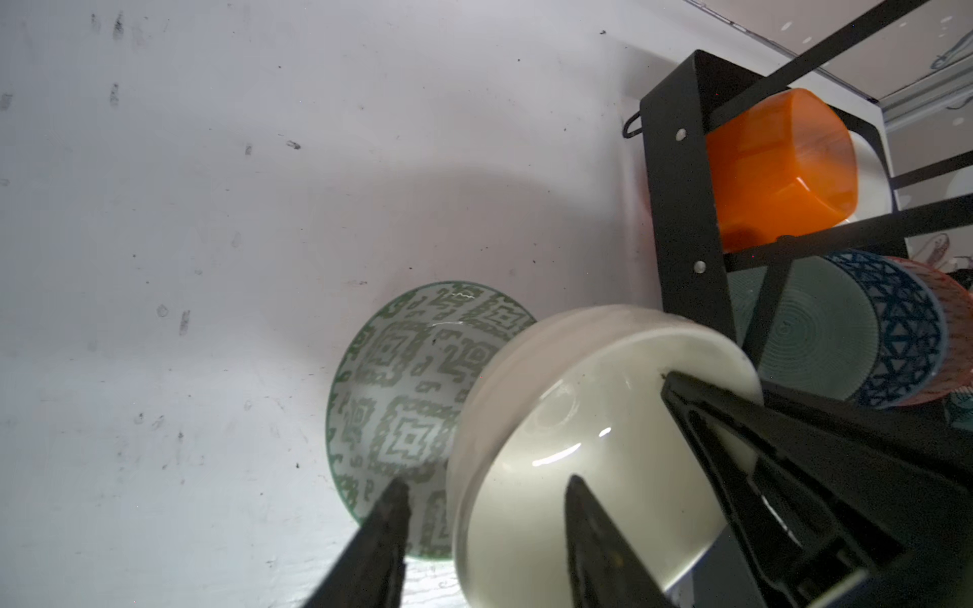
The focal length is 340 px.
Operator: Can you say whether the green-patterned bowl at (420,351) must move left to come in line with the gripper, which is not moving? Yes or no?
Robot: No.
Operator: As the camera sees it, how much left or right, up or down, and forward or back does the green-patterned bowl at (420,351) need to travel to get to the white bowl at (565,410)?
Robot: 2.9 in right; 0.7 in down; 1.9 in back.
